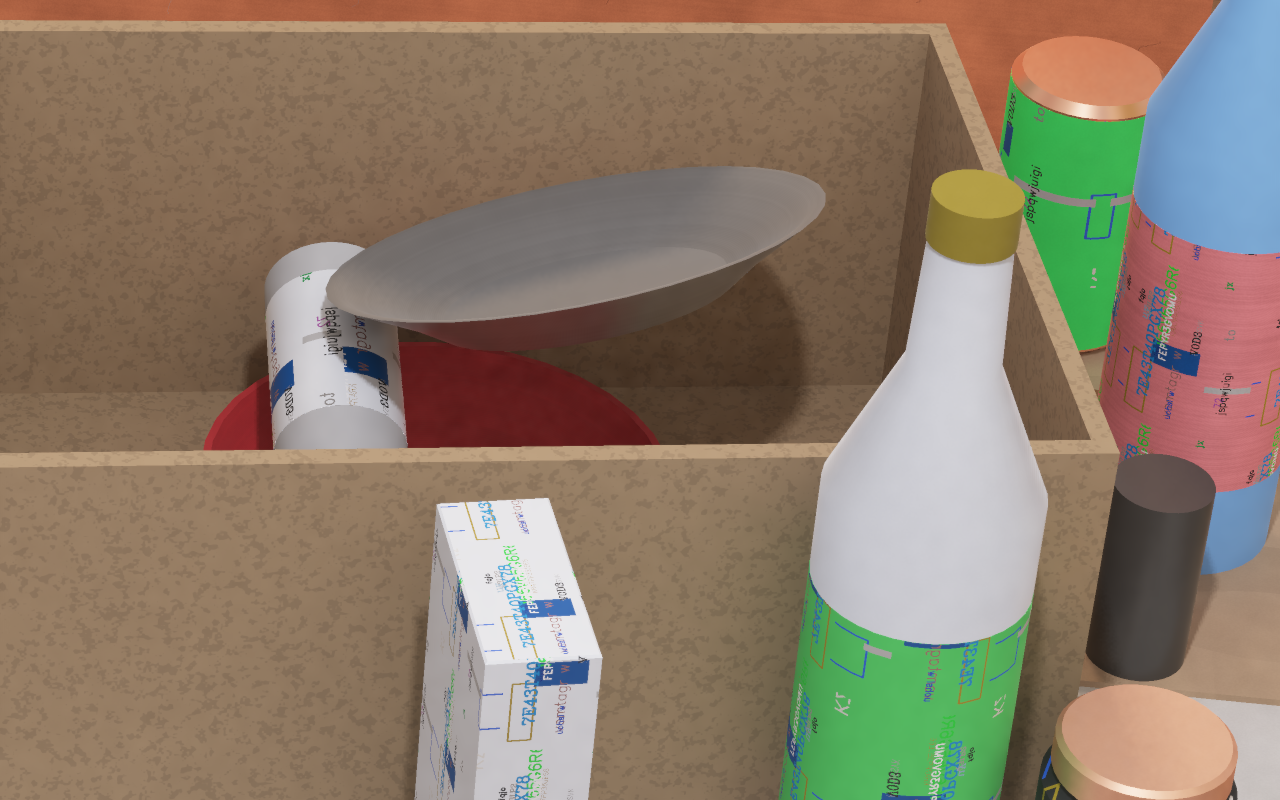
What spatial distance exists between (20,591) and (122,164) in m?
0.296

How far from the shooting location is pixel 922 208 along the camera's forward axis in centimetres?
182.9

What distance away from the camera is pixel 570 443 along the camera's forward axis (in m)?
1.816

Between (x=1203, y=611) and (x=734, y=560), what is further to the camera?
(x=1203, y=611)

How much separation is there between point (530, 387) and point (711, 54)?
0.496 feet

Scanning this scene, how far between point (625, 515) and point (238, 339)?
33.2 centimetres

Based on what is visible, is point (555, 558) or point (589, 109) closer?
point (555, 558)

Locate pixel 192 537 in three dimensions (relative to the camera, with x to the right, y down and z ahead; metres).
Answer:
(-0.150, 0.046, 1.540)

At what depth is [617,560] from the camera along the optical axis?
1572 millimetres

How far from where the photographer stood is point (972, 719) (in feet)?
5.048

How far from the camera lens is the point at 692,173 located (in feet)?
5.860

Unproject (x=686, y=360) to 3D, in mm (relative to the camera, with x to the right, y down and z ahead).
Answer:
(19, -16, 1885)

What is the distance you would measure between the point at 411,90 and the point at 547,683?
41.5 cm

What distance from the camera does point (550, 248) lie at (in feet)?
5.831

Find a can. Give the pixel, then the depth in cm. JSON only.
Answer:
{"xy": [1078, 165], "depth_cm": 188.7}

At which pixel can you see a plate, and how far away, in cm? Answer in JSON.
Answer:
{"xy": [578, 257], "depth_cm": 177.0}

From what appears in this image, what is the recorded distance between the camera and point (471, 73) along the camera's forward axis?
179.4cm

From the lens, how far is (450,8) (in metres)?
2.318

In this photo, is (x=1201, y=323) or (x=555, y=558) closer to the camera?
(x=555, y=558)
